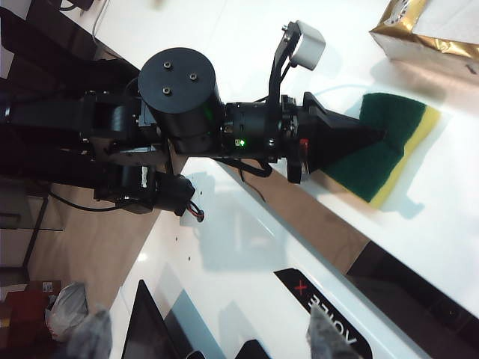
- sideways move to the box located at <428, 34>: 14.8 cm right
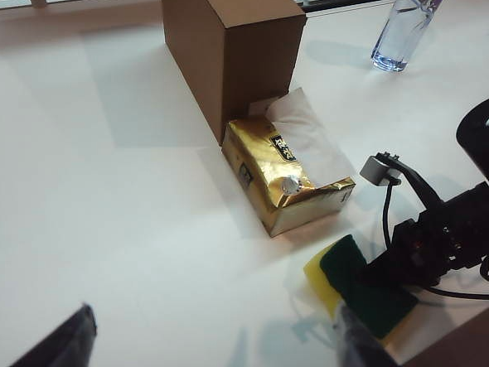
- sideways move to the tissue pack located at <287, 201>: 4.4 cm right
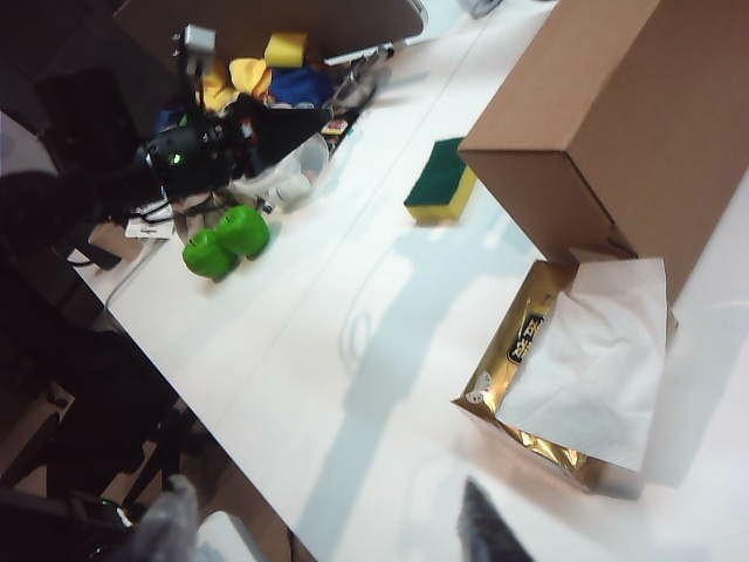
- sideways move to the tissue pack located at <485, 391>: 7.7 cm right
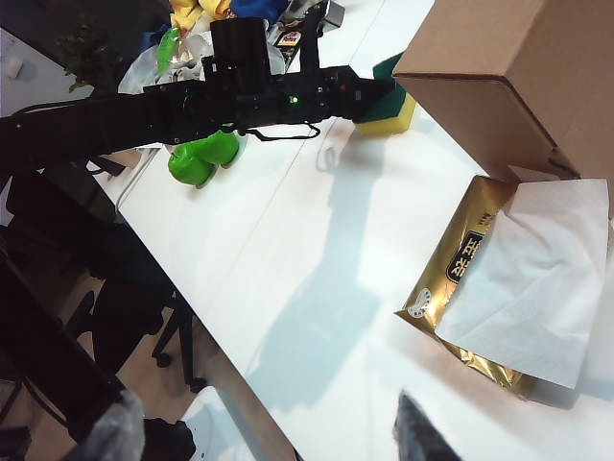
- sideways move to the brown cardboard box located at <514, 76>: 10.8 cm right
